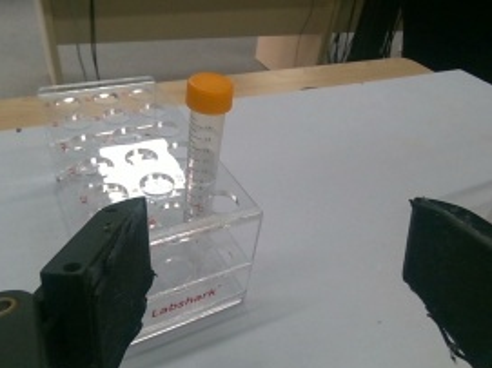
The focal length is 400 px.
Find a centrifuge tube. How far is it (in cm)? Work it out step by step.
Pixel: (209, 86)
Edge pixels: (194, 219), (212, 73)
Span in pixels = √((212 - 194)² + (219 - 73)²) = 147 px
Physical span ≈ 6.7 cm
Depth = focal length × physical span / span in pixels = 400 × 6.7 / 147 = 18.2 cm
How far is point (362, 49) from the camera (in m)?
1.45
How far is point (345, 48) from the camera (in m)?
1.77
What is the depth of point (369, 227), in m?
0.30
